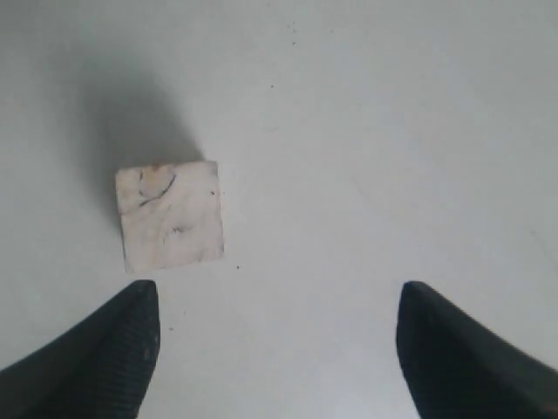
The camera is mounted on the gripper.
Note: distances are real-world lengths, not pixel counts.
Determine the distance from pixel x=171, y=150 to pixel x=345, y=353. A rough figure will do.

0.14 metres

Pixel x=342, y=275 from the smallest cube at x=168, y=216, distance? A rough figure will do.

0.10 metres

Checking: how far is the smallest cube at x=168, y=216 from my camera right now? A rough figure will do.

0.17 metres

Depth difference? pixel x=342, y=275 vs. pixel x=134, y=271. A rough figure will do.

0.06 metres

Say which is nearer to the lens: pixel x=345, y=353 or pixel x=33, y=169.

pixel x=33, y=169

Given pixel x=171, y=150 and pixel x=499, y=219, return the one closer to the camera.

pixel x=171, y=150

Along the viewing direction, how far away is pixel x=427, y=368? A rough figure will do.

0.10 metres

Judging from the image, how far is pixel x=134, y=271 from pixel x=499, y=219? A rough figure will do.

0.21 metres

